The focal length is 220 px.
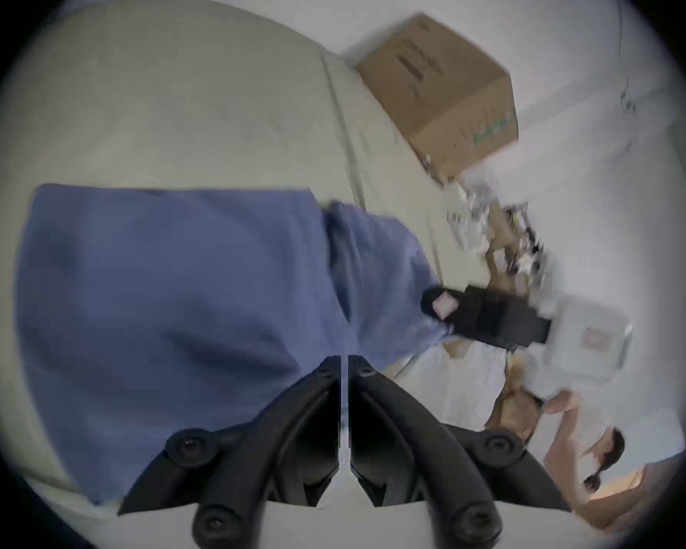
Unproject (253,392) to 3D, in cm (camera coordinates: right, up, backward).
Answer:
(-5.8, -7.7, -12.1)

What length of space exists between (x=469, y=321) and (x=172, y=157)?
0.289m

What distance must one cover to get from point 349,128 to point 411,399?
0.437 meters

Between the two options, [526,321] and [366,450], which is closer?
[366,450]

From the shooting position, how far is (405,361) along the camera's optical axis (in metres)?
0.249

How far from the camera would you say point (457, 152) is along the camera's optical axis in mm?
809

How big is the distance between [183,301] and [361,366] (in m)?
0.107

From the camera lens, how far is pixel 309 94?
1.007 feet

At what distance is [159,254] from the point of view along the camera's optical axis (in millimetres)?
102

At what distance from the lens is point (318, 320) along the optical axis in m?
0.175

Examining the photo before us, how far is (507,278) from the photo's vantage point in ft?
3.991

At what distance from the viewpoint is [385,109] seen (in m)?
0.721

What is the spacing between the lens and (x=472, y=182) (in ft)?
3.797

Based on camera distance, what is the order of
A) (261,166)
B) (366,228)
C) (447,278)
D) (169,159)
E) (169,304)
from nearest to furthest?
(169,304) < (169,159) < (261,166) < (366,228) < (447,278)

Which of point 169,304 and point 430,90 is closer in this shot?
point 169,304

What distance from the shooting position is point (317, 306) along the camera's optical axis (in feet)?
0.582

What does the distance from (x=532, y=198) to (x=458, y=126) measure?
8.407 feet

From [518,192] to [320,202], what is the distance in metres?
3.022

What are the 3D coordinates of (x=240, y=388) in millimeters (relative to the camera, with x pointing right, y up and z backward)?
(-65, -73, -117)

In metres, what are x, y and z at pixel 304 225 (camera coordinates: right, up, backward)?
(-0.035, 0.044, -0.189)

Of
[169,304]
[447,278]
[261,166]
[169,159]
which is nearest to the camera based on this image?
[169,304]

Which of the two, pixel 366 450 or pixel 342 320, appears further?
pixel 342 320

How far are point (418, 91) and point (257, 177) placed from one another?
0.842m
